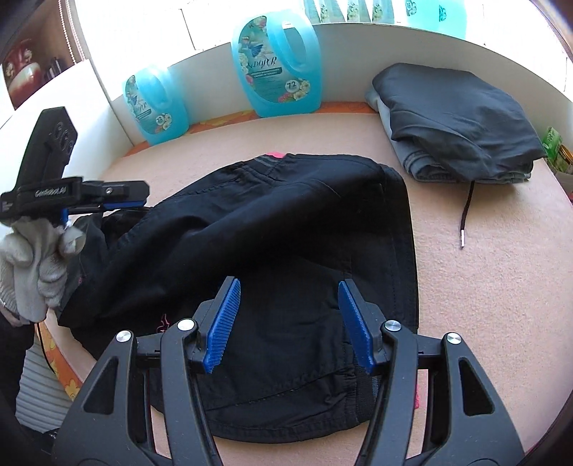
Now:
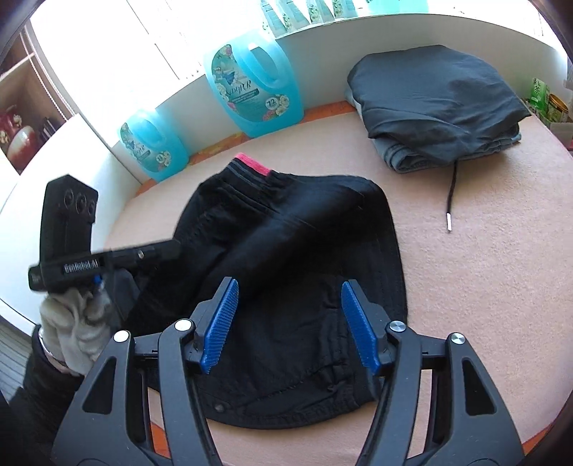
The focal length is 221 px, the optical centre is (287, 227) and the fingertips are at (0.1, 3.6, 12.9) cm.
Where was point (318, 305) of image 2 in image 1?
[320, 302]
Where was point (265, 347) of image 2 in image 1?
[251, 344]
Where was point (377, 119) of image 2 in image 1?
[406, 122]
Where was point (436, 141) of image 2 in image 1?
[459, 157]
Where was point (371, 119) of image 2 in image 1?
[399, 120]
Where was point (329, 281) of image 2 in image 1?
[335, 277]
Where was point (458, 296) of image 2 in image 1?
[466, 314]
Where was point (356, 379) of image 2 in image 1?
[359, 392]
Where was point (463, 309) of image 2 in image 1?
[470, 327]
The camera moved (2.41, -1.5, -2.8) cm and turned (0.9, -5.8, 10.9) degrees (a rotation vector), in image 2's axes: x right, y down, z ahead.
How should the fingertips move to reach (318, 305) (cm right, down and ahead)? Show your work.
Same point in image 1: (320, 302)
Lens distortion: small
Corrected for the turn = (320, 302) rotated by (-0.9, 5.8, -10.9) degrees = (358, 298)
Parallax in x = 358 - 318 = 40 px
Pixels from centre = 358 - 287 = 71 px
Depth = (focal length × move right - pixels from centre × move ahead) / parallax = (221 × 2.41 - 71 × (-2.8)) / 40 = (532.61 - (-198.8)) / 40 = 731.41 / 40 = 18.3 cm
Right of the camera ≈ 2.7 cm
Down from the camera ≈ 6.8 cm
Offset = (right, down, depth) - fingertips = (2.7, 6.8, 18.3) - (0.1, 3.6, 12.9) = (2.6, 3.2, 5.4) cm
If I closed now, would that point be between the fingertips? no
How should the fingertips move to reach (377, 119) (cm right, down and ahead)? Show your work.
Same point in image 1: (406, 122)
Lens distortion: too large to triangulate
Depth by eye ≈ 21.2 cm
Right of the camera ≈ 10.1 cm
Down from the camera ≈ -12.1 cm
Offset = (right, down, depth) - fingertips = (10.1, -12.1, 21.2) - (0.1, 3.6, 12.9) = (10.0, -15.7, 8.3) cm
If I closed now, would that point be between the fingertips? no
